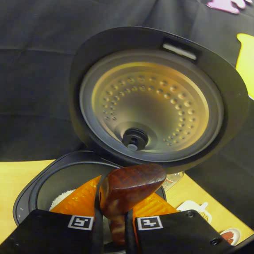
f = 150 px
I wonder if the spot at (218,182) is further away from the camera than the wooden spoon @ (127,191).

Yes

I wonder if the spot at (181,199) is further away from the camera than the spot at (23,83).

No

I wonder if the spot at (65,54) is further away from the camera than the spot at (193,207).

Yes

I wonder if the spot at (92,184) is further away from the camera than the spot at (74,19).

No

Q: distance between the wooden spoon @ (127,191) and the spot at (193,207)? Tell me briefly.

45.0 cm or so.

